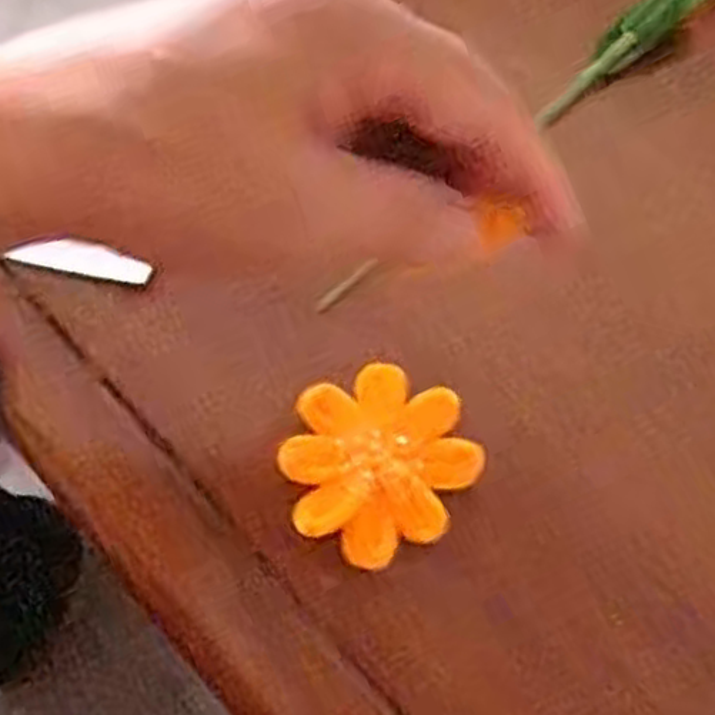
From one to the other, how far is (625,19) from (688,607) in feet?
0.91

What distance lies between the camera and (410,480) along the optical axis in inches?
15.21

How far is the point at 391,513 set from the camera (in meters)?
0.38

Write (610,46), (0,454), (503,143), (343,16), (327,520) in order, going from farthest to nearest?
(0,454), (610,46), (327,520), (503,143), (343,16)

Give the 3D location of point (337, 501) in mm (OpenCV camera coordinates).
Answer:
(-8, 57, 383)

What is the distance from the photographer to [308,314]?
427 mm

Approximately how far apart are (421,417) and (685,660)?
140 millimetres

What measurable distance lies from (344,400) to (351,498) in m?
0.04

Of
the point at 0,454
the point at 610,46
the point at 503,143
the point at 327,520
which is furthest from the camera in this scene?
the point at 0,454

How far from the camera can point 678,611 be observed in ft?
1.28

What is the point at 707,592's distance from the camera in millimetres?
391

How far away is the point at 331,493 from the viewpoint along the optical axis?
1.260 feet

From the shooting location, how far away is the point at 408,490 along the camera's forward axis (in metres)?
0.39

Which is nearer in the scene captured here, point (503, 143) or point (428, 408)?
point (503, 143)

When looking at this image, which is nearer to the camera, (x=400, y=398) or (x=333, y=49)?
(x=333, y=49)

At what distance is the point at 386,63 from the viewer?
224mm

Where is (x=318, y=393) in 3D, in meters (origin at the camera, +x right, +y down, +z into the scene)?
(-0.016, 0.015, 0.400)

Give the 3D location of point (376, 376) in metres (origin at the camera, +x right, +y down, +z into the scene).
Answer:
(0.008, 0.008, 0.404)

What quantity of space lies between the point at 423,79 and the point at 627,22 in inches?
11.21

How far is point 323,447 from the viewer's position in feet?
1.29

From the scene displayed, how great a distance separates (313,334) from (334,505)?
8.2 cm

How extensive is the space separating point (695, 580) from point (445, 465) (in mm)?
112

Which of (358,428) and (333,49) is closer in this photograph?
(333,49)
